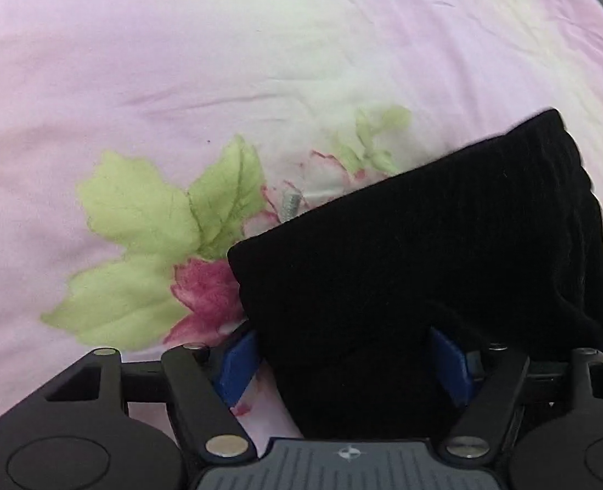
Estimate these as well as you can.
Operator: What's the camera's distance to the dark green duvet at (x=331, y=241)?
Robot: The camera can't see the dark green duvet from here.
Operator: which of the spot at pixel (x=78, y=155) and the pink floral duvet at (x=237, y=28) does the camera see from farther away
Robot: In terms of distance to the camera, between the spot at pixel (x=78, y=155) and the pink floral duvet at (x=237, y=28) the larger belongs to the pink floral duvet at (x=237, y=28).
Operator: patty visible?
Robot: No.
